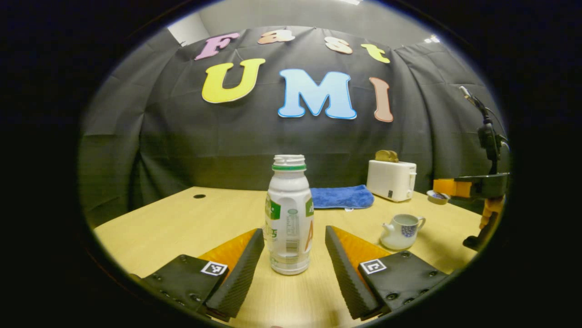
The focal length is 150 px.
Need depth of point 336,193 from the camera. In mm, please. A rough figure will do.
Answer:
514 millimetres
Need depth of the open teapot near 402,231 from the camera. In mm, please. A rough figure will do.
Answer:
185 millimetres
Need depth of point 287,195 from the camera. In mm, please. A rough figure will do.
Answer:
153 millimetres
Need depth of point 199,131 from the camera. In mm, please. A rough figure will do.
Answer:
616 millimetres
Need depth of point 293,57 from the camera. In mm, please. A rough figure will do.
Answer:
575 millimetres
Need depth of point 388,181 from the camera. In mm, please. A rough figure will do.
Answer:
474 millimetres
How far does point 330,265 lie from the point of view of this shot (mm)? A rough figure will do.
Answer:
191 millimetres
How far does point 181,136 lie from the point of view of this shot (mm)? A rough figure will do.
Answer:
616 millimetres
